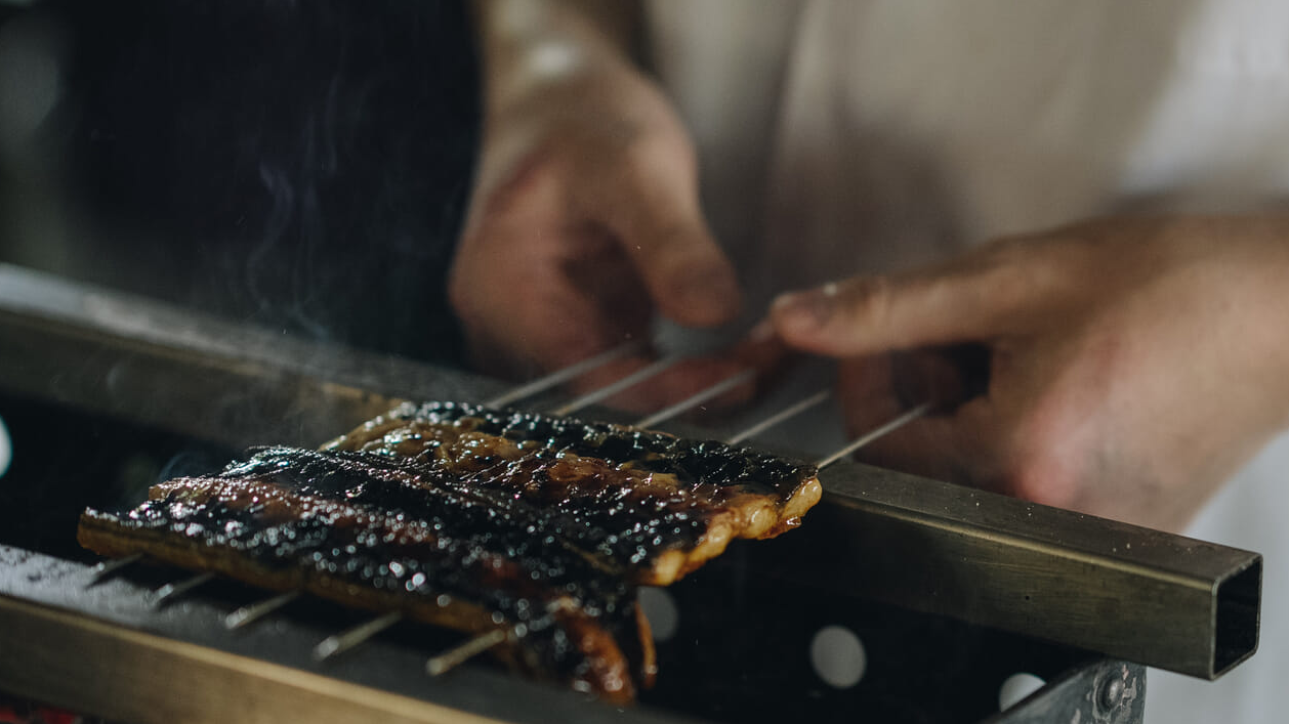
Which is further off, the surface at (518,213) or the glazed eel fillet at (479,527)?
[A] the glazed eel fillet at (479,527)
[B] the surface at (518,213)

[B]

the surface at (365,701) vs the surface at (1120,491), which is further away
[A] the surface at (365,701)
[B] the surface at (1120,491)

[B]

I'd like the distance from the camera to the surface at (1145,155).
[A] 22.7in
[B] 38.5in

[B]

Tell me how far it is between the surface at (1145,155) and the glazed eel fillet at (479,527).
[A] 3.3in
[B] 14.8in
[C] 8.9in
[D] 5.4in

[B]

